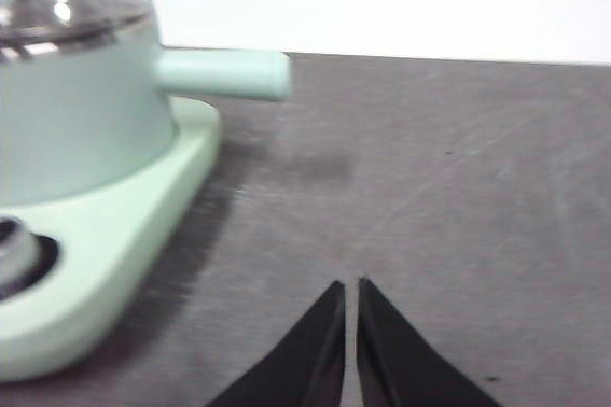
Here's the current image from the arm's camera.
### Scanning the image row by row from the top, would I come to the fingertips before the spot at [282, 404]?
Yes.

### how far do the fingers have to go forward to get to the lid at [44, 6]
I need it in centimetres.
17 cm along the approach axis.

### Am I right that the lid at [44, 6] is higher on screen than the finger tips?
Yes.

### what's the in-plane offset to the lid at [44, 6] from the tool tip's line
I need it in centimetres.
I'd say 16 cm left and 6 cm up.

